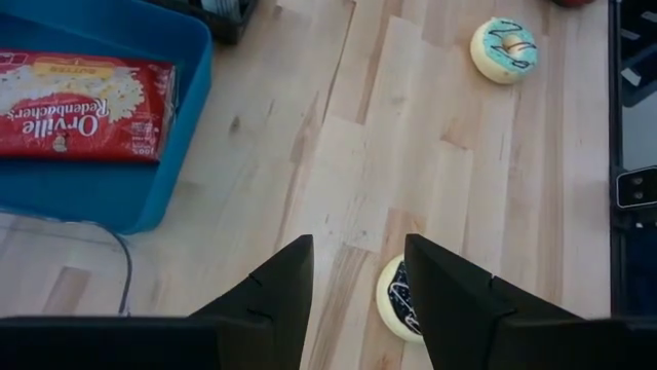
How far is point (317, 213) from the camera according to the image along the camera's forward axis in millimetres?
325

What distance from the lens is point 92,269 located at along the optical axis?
0.275 m

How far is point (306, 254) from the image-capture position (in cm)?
8.8

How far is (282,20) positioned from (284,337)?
1.239ft

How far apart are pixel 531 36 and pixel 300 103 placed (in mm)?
298

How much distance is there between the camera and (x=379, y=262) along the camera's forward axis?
12.82 inches

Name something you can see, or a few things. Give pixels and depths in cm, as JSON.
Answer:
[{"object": "chocolate donut", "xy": [398, 301], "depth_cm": 29.1}]

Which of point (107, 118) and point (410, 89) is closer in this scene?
point (107, 118)

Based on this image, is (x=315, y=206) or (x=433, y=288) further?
(x=315, y=206)

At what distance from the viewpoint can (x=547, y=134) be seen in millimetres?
407

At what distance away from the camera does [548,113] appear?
16.34 inches

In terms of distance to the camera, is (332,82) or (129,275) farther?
(332,82)

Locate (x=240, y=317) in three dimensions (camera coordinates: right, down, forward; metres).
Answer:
(-0.016, 0.022, 0.057)

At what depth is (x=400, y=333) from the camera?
29.2 centimetres

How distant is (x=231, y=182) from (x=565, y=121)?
0.412 metres

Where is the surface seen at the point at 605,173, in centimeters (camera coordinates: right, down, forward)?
(34.0, -1.8, 40.8)

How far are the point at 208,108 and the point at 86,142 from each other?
10.7cm

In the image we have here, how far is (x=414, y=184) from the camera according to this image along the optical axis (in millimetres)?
354
